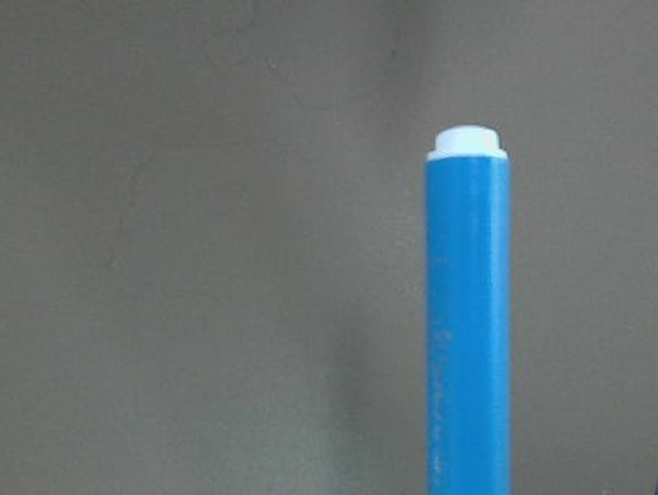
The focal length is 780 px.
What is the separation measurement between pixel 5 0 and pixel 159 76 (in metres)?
0.067

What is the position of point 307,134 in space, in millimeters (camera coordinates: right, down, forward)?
(-9, -50, 345)

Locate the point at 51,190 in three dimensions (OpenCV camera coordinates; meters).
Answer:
(-0.122, -0.025, 0.357)

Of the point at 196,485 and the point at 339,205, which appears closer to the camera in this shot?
the point at 339,205

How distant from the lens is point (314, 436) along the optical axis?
1.276 ft

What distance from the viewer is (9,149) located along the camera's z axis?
35.2 centimetres

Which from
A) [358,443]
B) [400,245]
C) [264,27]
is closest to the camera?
[264,27]

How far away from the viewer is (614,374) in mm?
374

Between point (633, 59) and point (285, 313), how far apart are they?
19.4 cm

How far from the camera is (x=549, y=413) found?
15.00 inches

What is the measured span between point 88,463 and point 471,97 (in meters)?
0.257

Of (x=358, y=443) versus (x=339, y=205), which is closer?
(x=339, y=205)

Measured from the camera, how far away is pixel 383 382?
0.379m

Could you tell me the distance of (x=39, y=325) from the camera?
37.6 centimetres

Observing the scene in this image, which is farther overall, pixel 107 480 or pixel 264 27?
pixel 107 480

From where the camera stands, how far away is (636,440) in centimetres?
38.4

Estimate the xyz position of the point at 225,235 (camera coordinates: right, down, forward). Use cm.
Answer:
(-4.7, -0.5, 36.0)

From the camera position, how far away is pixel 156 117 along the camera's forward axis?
0.346 m

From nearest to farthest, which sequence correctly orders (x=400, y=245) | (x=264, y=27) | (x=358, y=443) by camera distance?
(x=264, y=27) < (x=400, y=245) < (x=358, y=443)

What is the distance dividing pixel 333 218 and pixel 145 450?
0.151 meters

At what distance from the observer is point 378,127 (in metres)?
0.343

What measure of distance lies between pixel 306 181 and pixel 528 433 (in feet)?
0.554

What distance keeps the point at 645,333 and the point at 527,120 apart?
0.121m
